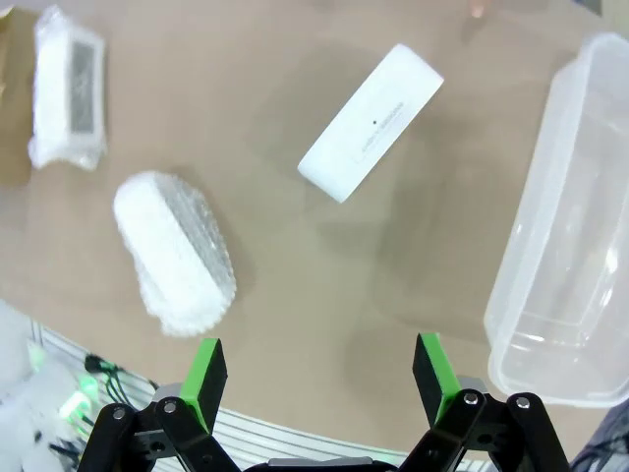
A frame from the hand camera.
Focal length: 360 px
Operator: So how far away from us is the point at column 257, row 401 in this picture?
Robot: 42 centimetres
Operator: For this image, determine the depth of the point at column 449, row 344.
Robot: 37 centimetres
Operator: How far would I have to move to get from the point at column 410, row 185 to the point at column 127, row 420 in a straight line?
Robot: 31 centimetres
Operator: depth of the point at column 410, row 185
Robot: 34 centimetres
